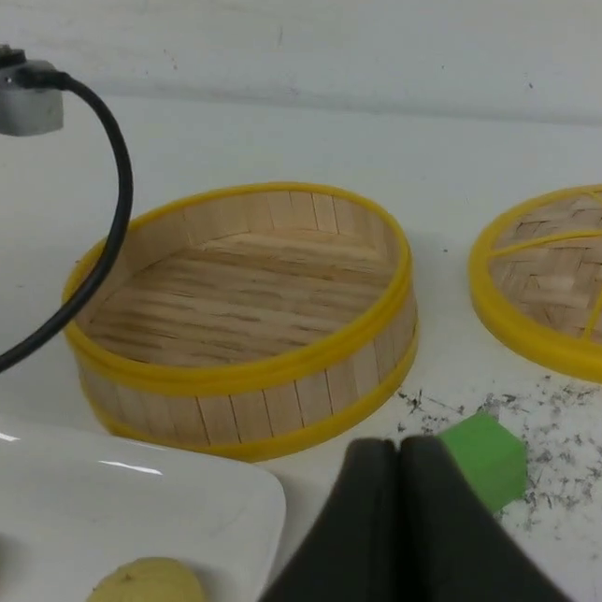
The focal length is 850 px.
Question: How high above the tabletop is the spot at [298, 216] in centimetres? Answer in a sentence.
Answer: Relative to the tabletop, the height of the spot at [298, 216] is 4.7 centimetres.

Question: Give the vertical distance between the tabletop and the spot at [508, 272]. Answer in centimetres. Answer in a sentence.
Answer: Relative to the tabletop, the height of the spot at [508, 272] is 2.3 centimetres.

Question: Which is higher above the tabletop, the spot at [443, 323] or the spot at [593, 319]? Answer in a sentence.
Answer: The one that's higher is the spot at [593, 319].

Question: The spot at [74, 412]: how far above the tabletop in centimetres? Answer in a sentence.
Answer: Relative to the tabletop, the height of the spot at [74, 412] is 0.0 centimetres.

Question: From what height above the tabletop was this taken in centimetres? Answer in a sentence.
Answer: The camera is 34.5 centimetres above the tabletop.

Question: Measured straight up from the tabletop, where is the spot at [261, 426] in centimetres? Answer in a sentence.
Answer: Measured up from the tabletop, the spot at [261, 426] is at 2.5 centimetres.

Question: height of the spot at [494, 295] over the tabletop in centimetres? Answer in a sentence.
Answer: Measured up from the tabletop, the spot at [494, 295] is at 1.9 centimetres.

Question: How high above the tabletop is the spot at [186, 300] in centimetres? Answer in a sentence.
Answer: Relative to the tabletop, the height of the spot at [186, 300] is 3.2 centimetres.

